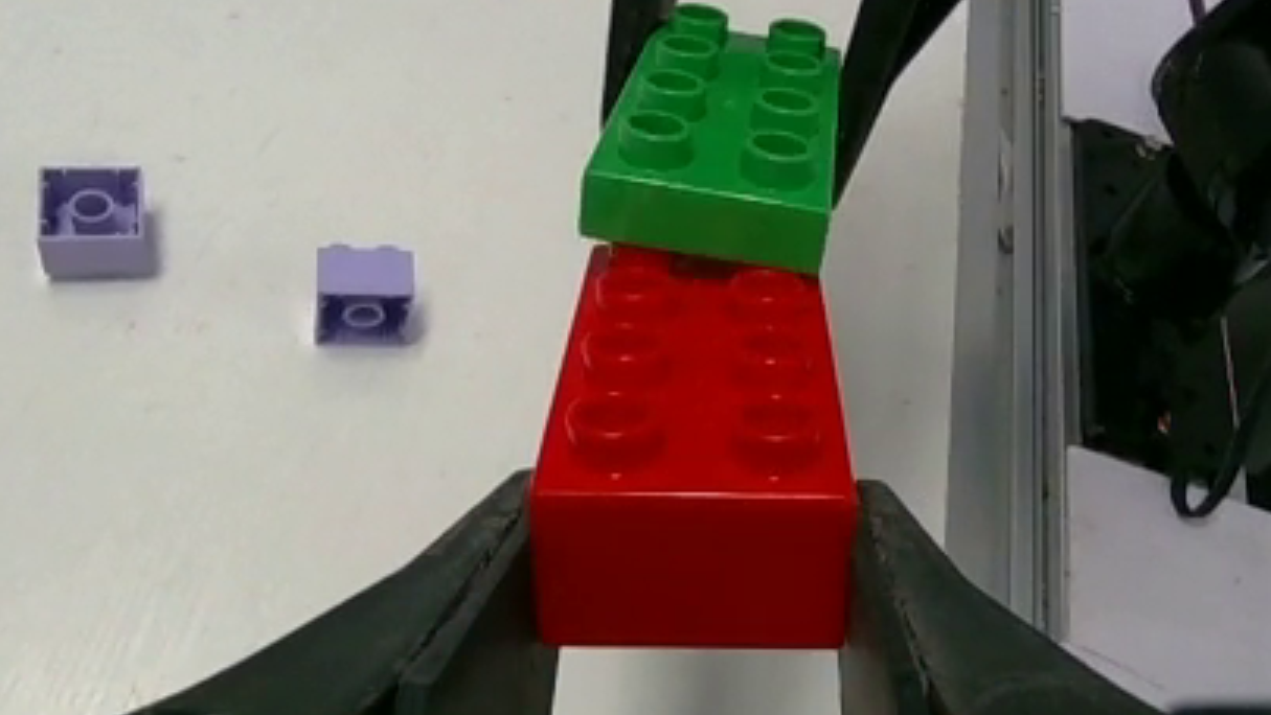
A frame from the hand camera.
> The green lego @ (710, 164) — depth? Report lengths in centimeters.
16
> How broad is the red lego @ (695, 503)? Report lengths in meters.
0.03
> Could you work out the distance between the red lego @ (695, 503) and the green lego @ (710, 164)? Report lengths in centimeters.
6
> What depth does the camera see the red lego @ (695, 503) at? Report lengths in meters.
0.12
